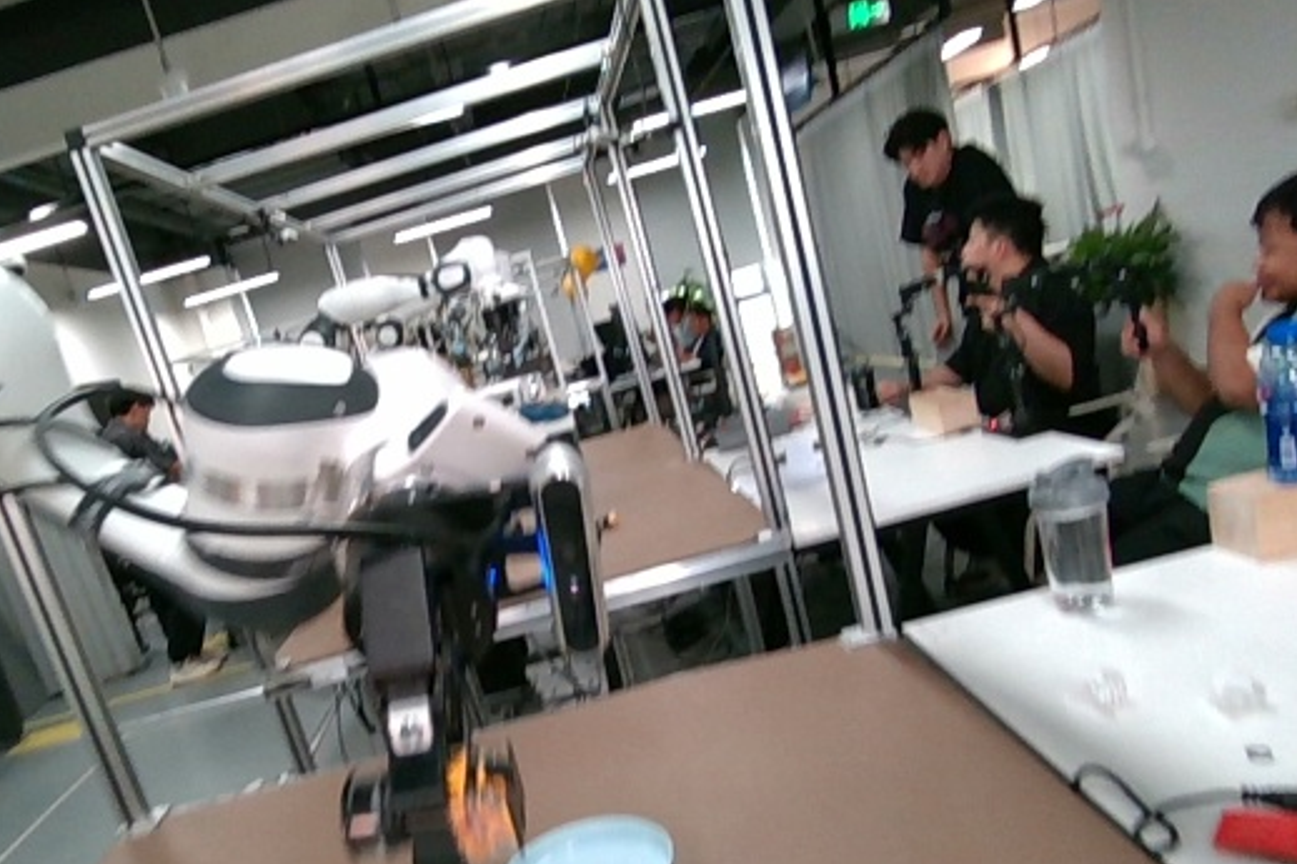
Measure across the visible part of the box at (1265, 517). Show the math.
Real size ≈ 11.7 cm
Edges: (1265, 474), (1265, 559)
Size in pixels = 559 - 474 = 85 px
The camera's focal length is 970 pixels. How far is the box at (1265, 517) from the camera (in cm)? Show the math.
Distance from the camera = focal length * real size / size in pixels = 970 * 11.7 / 85 = 133.5 cm
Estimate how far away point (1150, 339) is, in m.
2.248
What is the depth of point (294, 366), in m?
0.495
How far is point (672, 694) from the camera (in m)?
1.384
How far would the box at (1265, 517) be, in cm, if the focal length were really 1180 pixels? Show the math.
Distance from the camera = focal length * real size / size in pixels = 1180 * 11.7 / 85 = 162.4 cm
